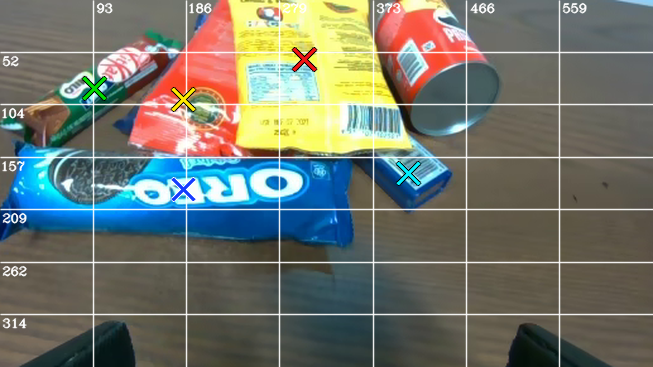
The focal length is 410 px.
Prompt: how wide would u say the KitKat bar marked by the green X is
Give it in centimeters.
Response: About 3.1 centimetres

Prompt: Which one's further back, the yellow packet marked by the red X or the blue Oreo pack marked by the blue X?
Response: The yellow packet

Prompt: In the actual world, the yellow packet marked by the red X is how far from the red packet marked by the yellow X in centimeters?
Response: About 8.1 centimetres

